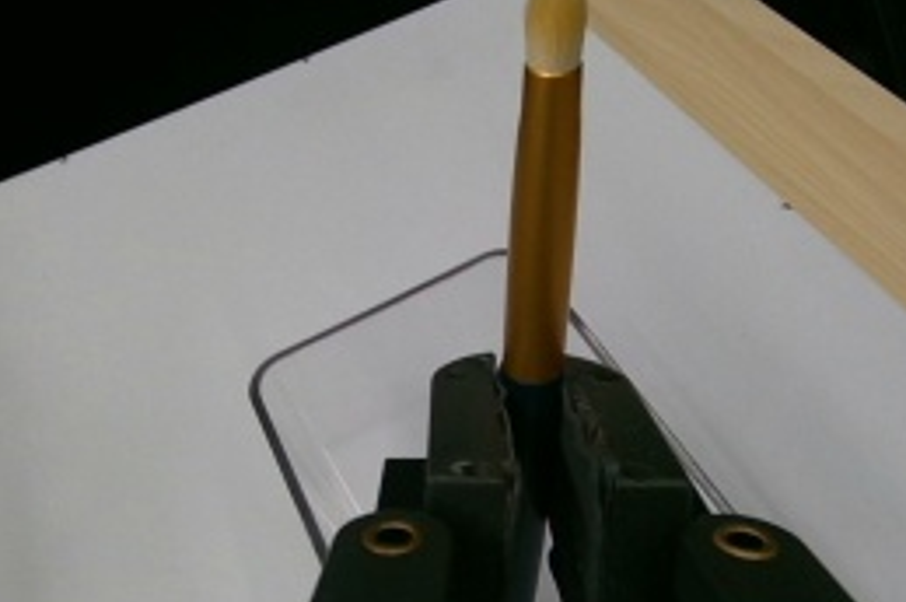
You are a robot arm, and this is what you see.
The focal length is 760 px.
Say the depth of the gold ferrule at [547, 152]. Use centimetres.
8.2cm
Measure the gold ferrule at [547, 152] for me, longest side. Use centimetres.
3.5cm
